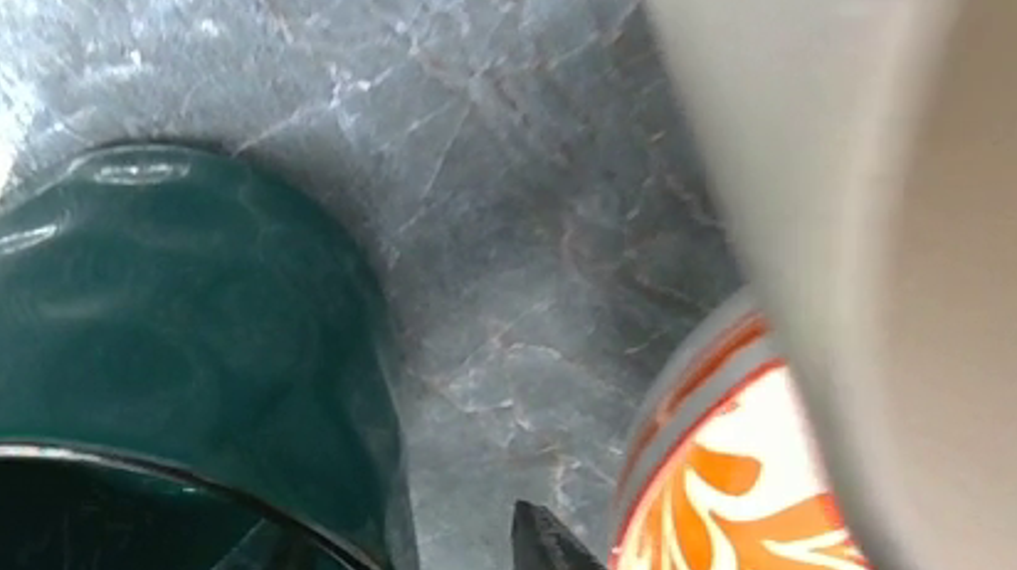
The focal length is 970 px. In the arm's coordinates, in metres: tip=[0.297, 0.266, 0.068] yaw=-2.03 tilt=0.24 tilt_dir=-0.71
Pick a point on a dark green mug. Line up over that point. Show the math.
Dark green mug: at (141, 363)
Spot straight below the gripper: (412, 524)
Gap right in the image: about -0.033 m
Gap up in the image: about 0.038 m
Image right, in the arm's axes = (cos(yaw), sin(yaw)) = (cos(-2.03), sin(-2.03)) = (-0.443, -0.896)
Image up, in the arm's axes = (-sin(yaw), cos(yaw)) = (0.896, -0.443)
Move = gap right * image right + gap up * image up = -0.033 * (-0.443, -0.896) + 0.038 * (0.896, -0.443) = (0.049, 0.013) m
Goal = tip + move = (0.297, 0.266) + (0.049, 0.013) = (0.346, 0.279) m
Length of the move = sqrt(0.049^2 + 0.013^2) = 0.051 m
Lined up before the move (within 0.02 m)? 0.051 >= 0.02, so no
